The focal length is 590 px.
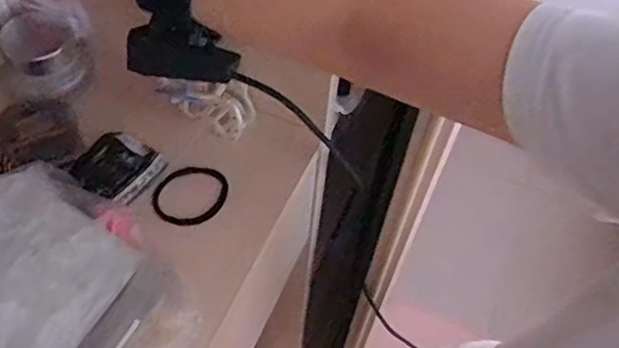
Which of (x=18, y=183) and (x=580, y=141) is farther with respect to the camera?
(x=18, y=183)

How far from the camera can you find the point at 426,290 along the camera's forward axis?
2.311 feet

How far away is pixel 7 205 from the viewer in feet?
1.250

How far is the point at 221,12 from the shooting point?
1.125 feet

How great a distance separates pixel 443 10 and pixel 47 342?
0.927 ft

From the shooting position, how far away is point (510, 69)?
261 mm

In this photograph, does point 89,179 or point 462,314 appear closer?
point 89,179

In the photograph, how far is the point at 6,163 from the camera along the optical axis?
0.429 metres

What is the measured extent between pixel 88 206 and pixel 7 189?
0.169 ft

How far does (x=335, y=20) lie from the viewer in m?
0.315

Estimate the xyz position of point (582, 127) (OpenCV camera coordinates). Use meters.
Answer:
(0.117, -0.020, 0.253)

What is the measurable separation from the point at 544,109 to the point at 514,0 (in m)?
0.063

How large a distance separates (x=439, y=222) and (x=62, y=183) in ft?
1.359

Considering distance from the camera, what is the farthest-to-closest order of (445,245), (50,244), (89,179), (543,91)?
(445,245) → (89,179) → (50,244) → (543,91)

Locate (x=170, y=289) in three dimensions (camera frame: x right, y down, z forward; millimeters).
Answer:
(-91, 75, 385)

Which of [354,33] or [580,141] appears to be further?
[354,33]

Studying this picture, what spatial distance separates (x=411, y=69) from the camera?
1.026 feet

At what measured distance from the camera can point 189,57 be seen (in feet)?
1.265

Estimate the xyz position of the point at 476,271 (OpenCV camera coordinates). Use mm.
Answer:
(193, 113, 680)

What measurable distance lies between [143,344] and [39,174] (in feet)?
0.469

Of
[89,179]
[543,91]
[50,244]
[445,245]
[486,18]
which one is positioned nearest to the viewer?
[543,91]

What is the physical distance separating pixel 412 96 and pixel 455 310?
0.451 metres

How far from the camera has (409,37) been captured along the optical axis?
30.6 centimetres
